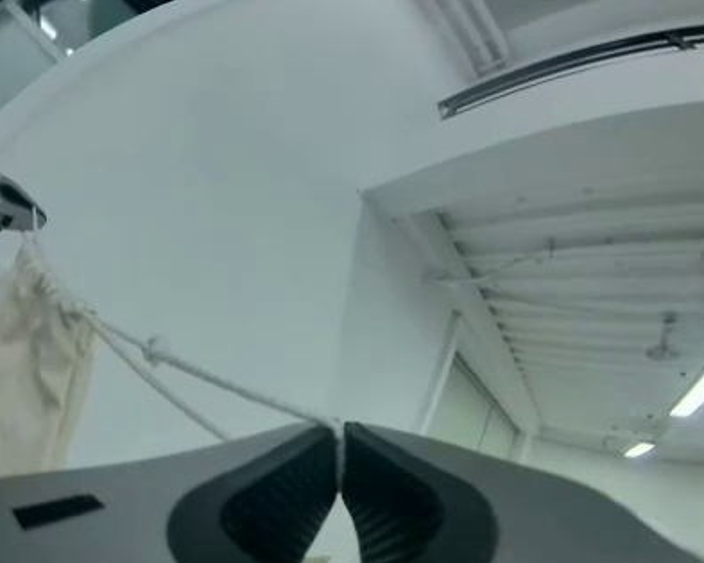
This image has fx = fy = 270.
### Need depth of the surface at [138, 67] from the camera. Answer in a sentence.
Seen from the camera, the surface at [138, 67] lies at a depth of 0.61 m.

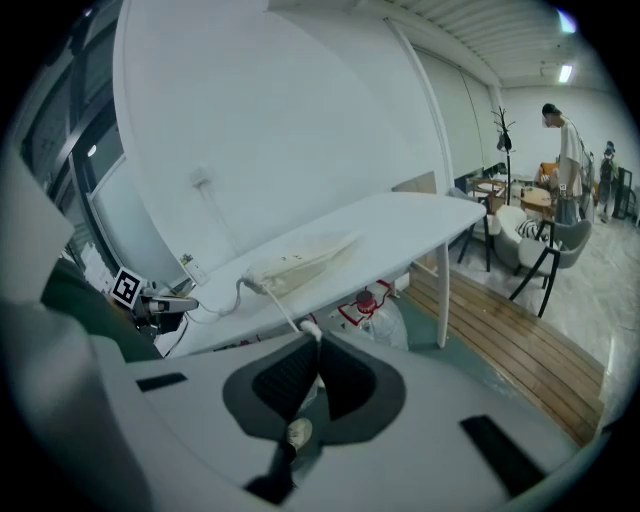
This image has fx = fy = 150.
### Need depth of the surface at [432, 239] from the camera. Answer in a sentence.
Seen from the camera, the surface at [432, 239] lies at a depth of 0.27 m.

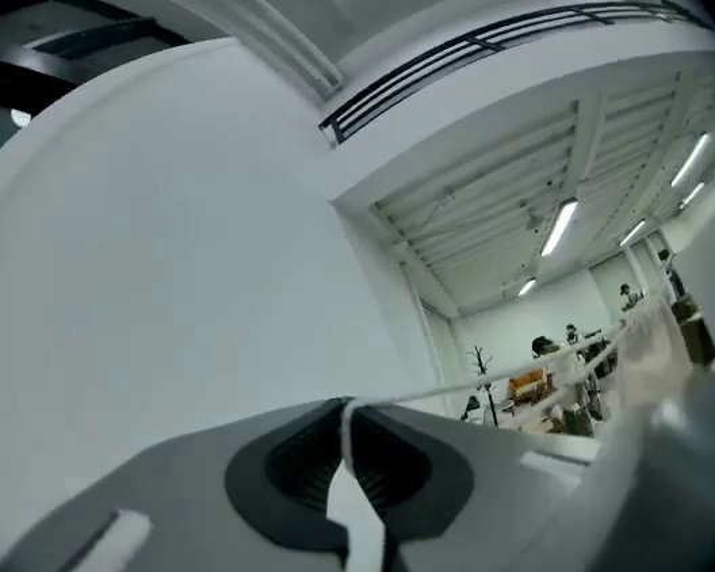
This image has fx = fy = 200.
### Need depth of the surface at [488, 351] from the camera. Answer in a sentence.
Seen from the camera, the surface at [488, 351] lies at a depth of 4.77 m.

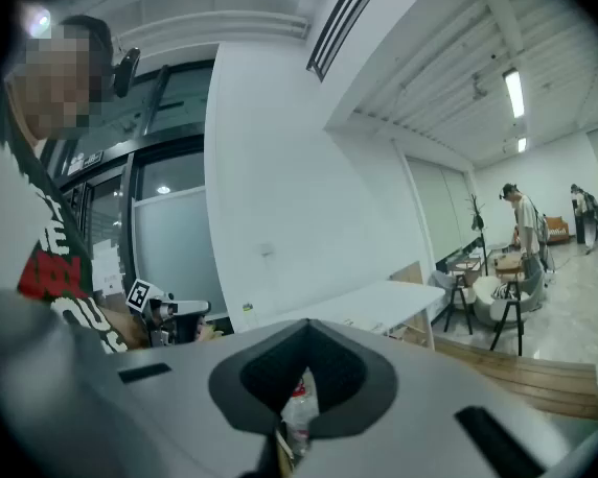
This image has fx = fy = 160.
### Need depth of the surface at [309, 269] from the camera. Answer in a sentence.
Seen from the camera, the surface at [309, 269] lies at a depth of 1.22 m.

